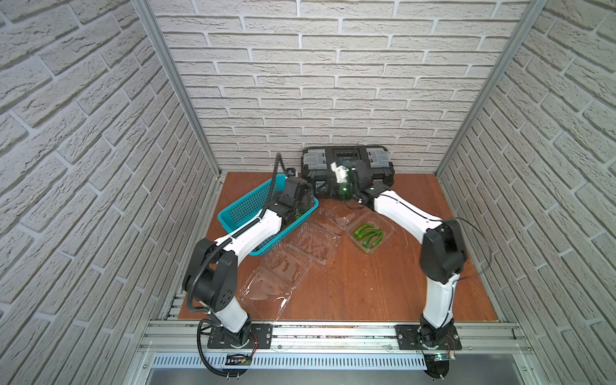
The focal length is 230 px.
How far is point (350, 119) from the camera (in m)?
1.04
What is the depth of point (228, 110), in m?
1.01
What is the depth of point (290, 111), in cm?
101.2
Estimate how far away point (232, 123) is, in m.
1.05
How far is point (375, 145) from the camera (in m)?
1.16
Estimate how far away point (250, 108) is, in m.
1.00
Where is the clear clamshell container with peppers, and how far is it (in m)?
(272, 282), 0.834 m
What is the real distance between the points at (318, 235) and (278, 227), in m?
0.38
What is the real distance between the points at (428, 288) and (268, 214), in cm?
46.7
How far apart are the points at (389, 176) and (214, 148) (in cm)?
85.4
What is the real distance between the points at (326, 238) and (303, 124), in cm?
52.1
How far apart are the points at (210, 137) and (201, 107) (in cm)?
15.5
